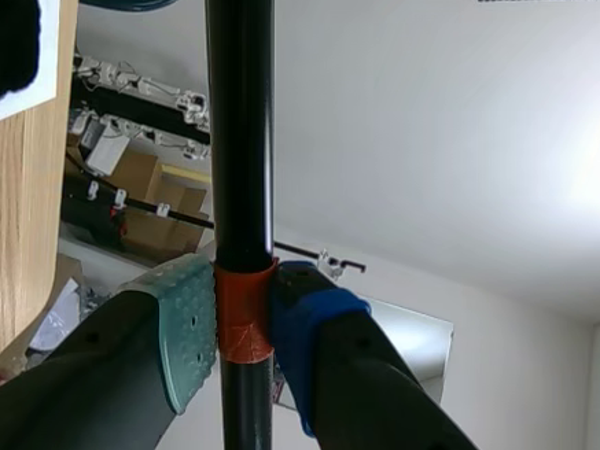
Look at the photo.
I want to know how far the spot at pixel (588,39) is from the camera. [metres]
It's 1.289 metres away.
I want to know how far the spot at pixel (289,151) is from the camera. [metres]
It's 2.017 metres away.
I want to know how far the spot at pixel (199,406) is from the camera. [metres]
It's 2.231 metres away.
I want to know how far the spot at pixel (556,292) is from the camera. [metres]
It's 2.410 metres away.
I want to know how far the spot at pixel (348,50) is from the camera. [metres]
It's 1.523 metres away.
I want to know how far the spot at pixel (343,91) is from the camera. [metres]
It's 1.663 metres away.
